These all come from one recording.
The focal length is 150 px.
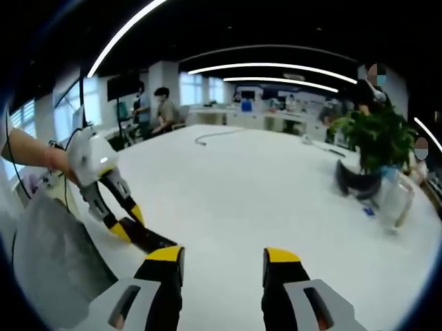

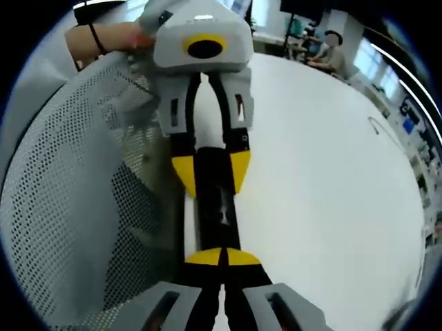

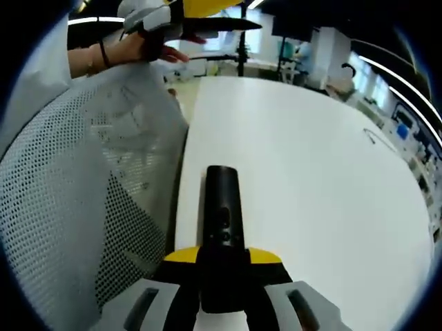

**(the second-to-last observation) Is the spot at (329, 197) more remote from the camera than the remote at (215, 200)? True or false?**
true

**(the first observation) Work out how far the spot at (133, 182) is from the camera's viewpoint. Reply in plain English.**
It's about 40.9 centimeters away.

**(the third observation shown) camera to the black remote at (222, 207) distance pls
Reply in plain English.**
Depth: 12.8 centimeters.

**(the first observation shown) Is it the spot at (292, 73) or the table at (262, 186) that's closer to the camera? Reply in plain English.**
The table at (262, 186) is in front.

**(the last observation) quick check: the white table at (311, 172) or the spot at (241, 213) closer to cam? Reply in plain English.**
I'd say the spot at (241, 213).

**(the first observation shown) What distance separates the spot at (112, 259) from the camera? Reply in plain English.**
About 17.6 centimeters.

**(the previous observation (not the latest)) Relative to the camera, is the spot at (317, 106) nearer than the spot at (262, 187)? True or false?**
false

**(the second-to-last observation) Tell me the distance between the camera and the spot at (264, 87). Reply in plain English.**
28.7 centimeters from the camera.

